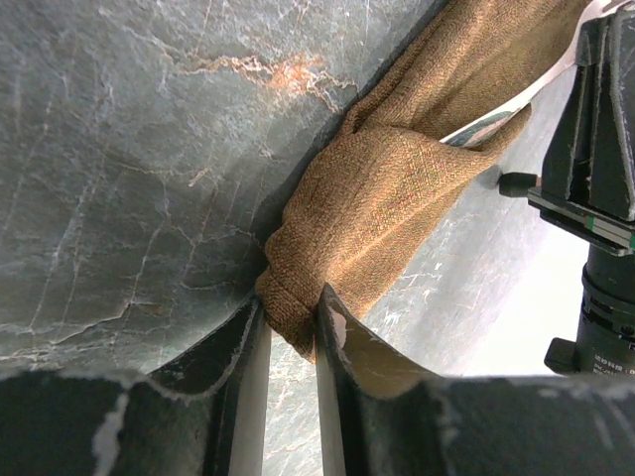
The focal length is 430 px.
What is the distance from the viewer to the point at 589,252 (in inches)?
9.57

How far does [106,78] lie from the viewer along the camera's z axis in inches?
3.04

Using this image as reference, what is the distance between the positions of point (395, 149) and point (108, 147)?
0.082m

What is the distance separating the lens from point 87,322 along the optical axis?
98 millimetres

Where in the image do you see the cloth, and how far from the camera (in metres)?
(385, 189), 0.135 metres

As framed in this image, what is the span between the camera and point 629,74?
6.93 inches

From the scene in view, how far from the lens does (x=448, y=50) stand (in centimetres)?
14.7

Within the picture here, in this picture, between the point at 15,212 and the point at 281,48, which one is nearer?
the point at 15,212

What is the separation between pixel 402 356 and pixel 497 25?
136 millimetres

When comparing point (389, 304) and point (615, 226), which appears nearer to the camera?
point (615, 226)

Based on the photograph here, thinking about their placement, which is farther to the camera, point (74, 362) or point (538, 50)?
point (538, 50)

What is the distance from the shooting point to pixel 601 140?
0.189 m

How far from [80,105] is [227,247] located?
0.059 metres

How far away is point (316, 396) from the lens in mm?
243

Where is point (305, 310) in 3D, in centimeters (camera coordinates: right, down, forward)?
(-0.4, 2.2, 12.9)

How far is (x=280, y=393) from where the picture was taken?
0.204 m

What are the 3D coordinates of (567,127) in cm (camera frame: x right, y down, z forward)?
(11.6, -5.1, 20.4)
